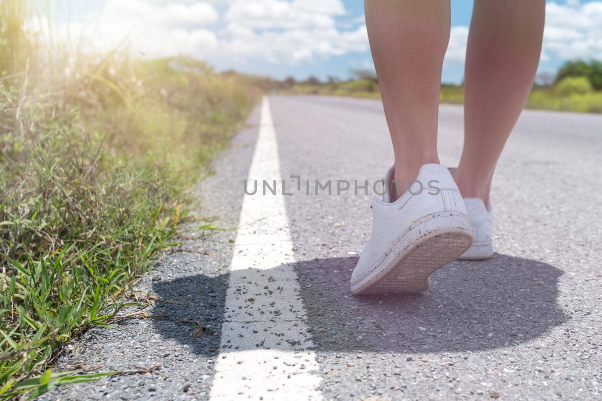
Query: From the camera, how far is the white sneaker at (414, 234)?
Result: Looks like 97.4 cm.
